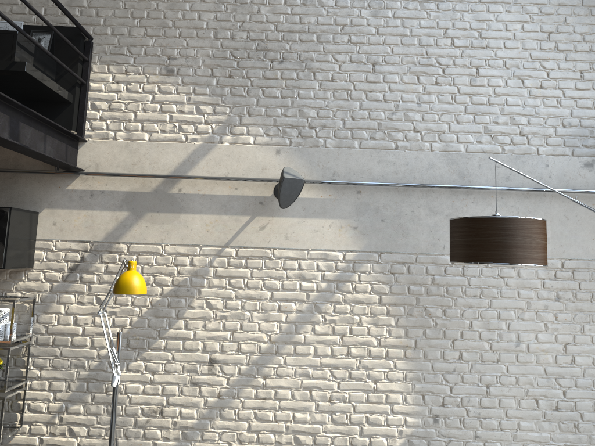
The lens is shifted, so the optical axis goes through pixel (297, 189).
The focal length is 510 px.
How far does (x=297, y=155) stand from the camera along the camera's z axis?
156 inches

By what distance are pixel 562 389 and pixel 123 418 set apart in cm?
318

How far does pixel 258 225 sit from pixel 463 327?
1693 mm

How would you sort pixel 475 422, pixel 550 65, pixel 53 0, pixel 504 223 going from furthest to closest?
pixel 550 65 > pixel 475 422 > pixel 53 0 > pixel 504 223

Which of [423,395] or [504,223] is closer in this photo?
[504,223]

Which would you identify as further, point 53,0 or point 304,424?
point 304,424

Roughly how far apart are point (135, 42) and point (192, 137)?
0.91 m

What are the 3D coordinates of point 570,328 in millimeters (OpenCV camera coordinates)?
(2013, 1027, 3787)

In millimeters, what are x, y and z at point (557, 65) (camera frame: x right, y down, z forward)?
(2052, -981, 4058)

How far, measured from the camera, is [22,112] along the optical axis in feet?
10.4

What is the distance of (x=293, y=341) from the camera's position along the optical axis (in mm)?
3774

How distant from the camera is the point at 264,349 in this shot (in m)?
3.76

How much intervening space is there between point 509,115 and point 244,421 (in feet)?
10.0

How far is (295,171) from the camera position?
372 centimetres

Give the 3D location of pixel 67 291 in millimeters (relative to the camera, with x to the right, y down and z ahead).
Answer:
(-1708, 760, 3821)

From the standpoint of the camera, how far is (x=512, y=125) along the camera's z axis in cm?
399

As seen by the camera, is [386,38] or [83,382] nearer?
[83,382]

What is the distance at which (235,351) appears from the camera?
3.78 meters

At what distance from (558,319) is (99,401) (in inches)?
134

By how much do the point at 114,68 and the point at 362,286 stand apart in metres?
2.56

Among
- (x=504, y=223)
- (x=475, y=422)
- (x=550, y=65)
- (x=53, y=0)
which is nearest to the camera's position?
(x=504, y=223)

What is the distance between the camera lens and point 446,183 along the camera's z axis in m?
3.93

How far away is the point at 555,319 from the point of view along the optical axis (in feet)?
12.5
